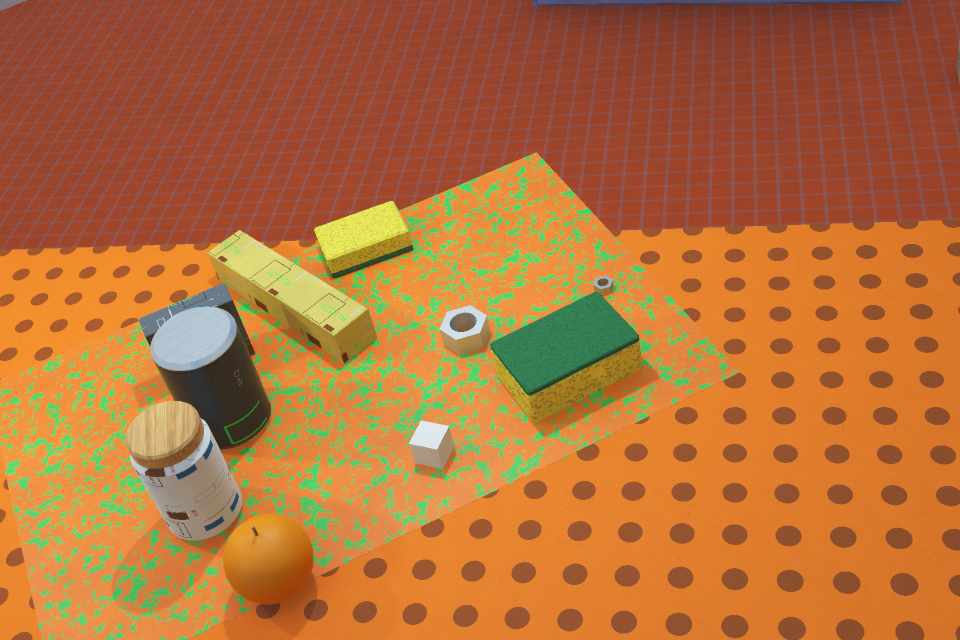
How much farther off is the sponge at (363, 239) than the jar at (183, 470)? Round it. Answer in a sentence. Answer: The additional distance from the camera to the sponge at (363, 239), beyond the jar at (183, 470), is 26 cm.
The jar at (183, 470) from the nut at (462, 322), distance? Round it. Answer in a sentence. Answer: The jar at (183, 470) and the nut at (462, 322) sit about 30 cm from each other.
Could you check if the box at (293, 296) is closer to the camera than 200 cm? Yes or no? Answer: yes
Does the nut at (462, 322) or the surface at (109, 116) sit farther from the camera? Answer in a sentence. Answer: Of the nut at (462, 322) and the surface at (109, 116), the one farther from the camera is the surface at (109, 116).
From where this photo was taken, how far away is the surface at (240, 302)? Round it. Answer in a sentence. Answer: In camera coordinates, the surface at (240, 302) has a depth of 120 cm.
